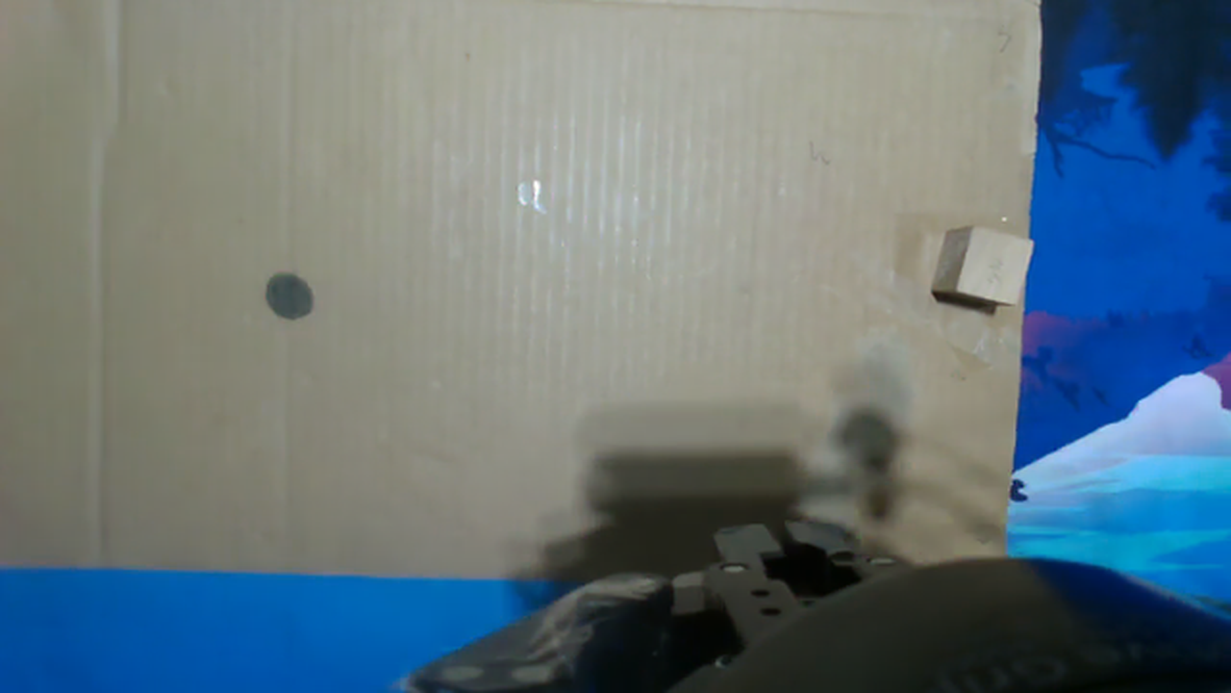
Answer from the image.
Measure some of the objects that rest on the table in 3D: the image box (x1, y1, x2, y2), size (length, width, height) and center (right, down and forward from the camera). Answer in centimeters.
- wooden cube: [933, 227, 1033, 306], [3.1, 3.0, 3.2], [16.2, -3.4, 38.8] cm

